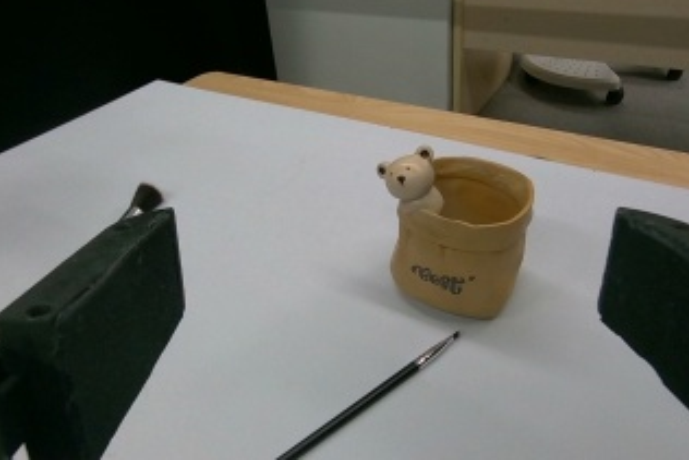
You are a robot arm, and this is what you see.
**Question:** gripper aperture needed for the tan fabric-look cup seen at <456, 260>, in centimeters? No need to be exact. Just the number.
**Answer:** 7

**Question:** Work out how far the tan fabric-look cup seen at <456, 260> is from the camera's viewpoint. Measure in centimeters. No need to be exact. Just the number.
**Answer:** 27

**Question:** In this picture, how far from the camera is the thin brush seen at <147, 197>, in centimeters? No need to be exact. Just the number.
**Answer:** 42

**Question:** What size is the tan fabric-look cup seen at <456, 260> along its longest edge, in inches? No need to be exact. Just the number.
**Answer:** 4

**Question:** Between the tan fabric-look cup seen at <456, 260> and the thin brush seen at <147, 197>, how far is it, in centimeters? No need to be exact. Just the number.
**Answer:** 29

